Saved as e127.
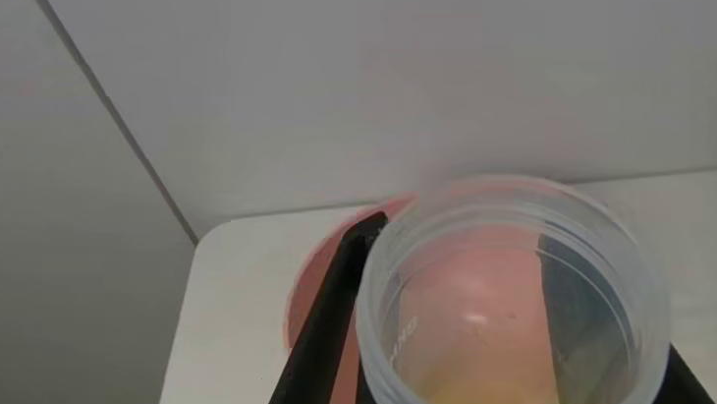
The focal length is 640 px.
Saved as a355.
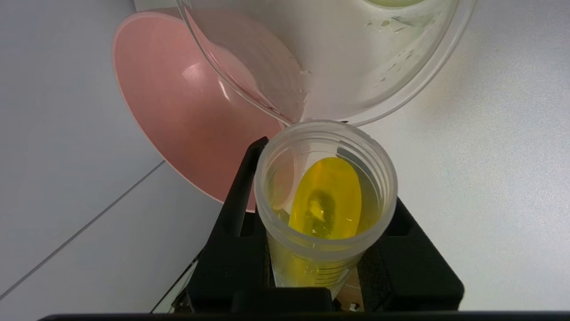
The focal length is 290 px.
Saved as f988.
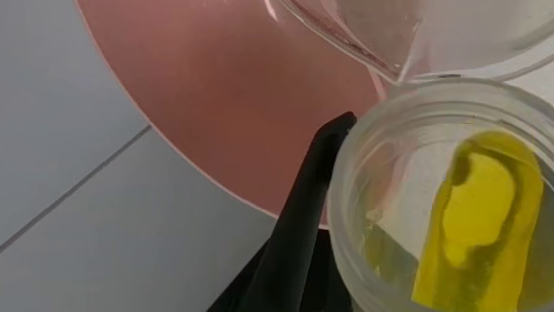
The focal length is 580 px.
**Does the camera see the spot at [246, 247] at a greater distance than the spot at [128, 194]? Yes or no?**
yes

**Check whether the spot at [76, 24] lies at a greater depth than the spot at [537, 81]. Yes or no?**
yes

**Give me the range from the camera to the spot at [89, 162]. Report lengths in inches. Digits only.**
16.0

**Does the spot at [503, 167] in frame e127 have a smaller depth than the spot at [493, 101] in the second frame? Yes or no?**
no

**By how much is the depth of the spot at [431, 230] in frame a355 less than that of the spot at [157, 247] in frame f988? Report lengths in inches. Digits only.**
11.3

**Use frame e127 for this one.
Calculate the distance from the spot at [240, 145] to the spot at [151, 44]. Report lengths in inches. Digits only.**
3.3

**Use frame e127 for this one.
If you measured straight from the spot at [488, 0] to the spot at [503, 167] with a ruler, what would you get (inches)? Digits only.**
5.1

